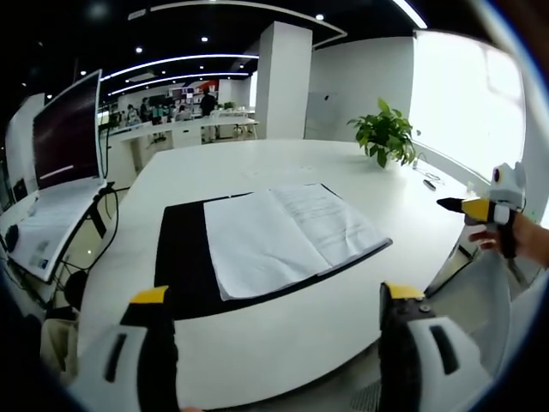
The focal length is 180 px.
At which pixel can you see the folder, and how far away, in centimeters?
[283, 236], 35.4 centimeters

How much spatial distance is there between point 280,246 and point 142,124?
5.468m

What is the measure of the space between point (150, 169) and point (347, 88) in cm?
325.4

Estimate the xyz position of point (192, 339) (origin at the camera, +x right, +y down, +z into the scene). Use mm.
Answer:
(-112, 178, 172)

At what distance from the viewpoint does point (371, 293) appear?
24.8cm

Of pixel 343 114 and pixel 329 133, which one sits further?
pixel 329 133

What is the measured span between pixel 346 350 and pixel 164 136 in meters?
5.772

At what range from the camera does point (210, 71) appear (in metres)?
4.936

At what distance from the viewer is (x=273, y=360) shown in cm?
16.2

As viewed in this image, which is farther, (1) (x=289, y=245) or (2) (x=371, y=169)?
(2) (x=371, y=169)

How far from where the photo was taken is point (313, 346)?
0.590ft

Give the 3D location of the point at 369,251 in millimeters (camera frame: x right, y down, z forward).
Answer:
(190, 93, 327)

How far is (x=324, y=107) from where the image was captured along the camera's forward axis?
3.116m

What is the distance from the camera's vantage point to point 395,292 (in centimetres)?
7.9

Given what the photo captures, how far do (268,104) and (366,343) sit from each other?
3012mm

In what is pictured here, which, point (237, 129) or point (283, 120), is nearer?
point (283, 120)

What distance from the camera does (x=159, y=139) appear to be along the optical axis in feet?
13.863

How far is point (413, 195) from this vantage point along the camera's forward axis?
2.005 ft
